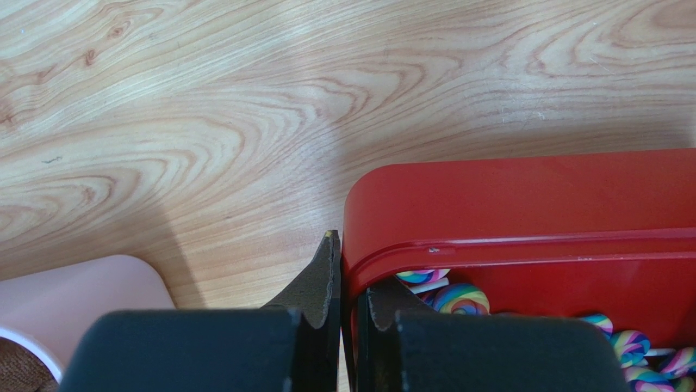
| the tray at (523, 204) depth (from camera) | 105mm. |
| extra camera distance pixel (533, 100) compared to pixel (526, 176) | 56mm. |
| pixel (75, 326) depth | 157mm. |
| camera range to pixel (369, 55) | 174mm. |
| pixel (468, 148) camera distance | 184mm. |
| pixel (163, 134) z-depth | 196mm. |
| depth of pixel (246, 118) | 189mm. |
